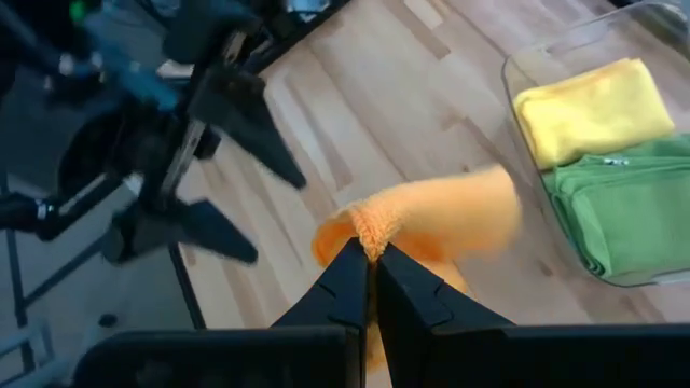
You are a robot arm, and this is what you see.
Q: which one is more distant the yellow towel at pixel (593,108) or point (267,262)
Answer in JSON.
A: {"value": "point (267,262)"}
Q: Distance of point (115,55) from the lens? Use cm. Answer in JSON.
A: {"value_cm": 22.8}
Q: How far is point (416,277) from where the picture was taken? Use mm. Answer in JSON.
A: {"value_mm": 78}
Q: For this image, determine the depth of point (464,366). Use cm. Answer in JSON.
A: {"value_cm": 4.8}
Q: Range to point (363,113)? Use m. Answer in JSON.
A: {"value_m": 0.539}
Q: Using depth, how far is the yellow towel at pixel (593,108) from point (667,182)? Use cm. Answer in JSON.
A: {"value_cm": 11.1}
